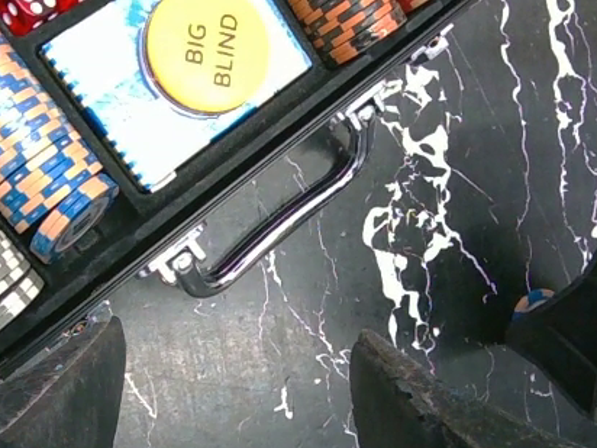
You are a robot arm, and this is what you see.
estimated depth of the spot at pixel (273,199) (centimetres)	29.3
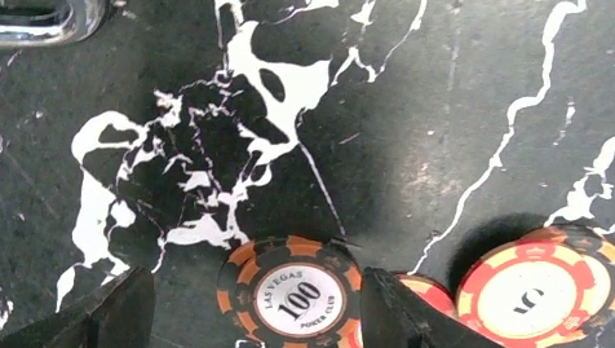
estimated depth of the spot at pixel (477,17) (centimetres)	14.3
